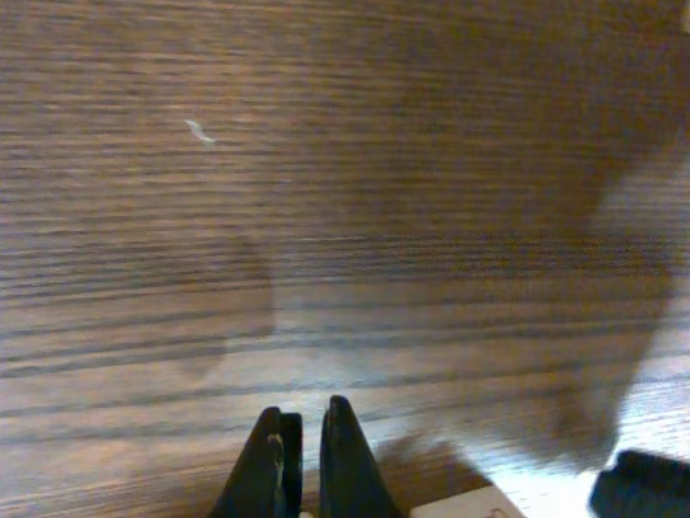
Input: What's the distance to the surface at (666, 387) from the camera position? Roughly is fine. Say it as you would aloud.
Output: Seventeen centimetres.
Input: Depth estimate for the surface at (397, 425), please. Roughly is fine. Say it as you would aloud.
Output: Thirteen centimetres.
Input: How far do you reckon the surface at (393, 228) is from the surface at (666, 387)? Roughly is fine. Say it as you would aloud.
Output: Twelve centimetres.
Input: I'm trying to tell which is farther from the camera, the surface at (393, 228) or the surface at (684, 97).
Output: The surface at (684, 97).
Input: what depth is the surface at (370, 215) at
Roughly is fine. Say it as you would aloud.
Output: Eleven centimetres.
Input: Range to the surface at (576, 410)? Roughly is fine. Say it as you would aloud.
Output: Sixteen centimetres.
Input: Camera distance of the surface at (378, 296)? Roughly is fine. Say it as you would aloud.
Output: Twelve centimetres.
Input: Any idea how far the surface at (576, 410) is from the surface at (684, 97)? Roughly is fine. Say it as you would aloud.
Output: Nine centimetres.
